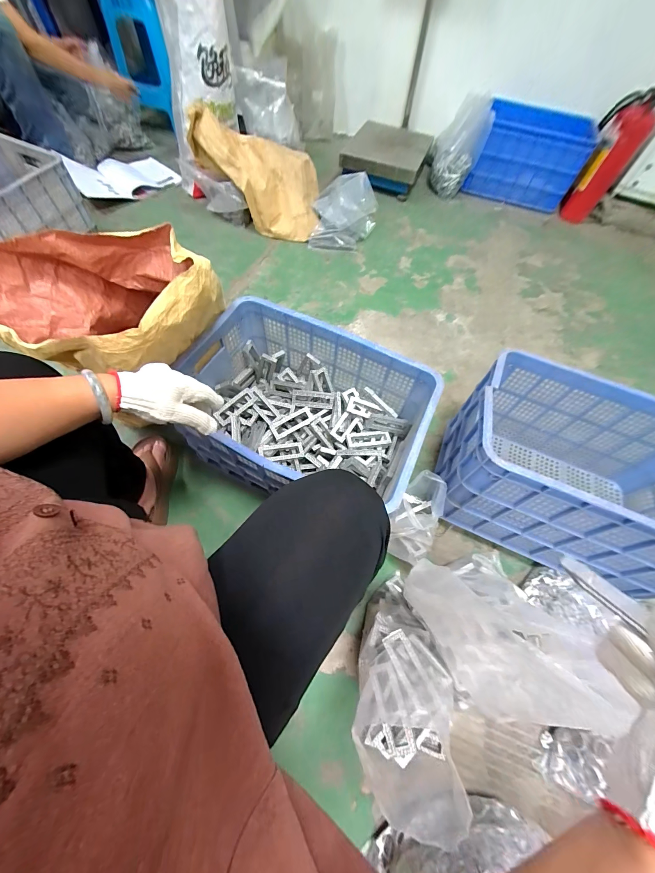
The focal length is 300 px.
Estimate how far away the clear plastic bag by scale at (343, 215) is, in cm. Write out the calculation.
Opposite edges: (343, 174), (343, 250)
True span ≈ 34.3 cm
Span in pixels = 250 - 174 = 76 px
Distance = focal length × true span / span in pixels = 300 × 34.3 / 76 = 135.4 cm
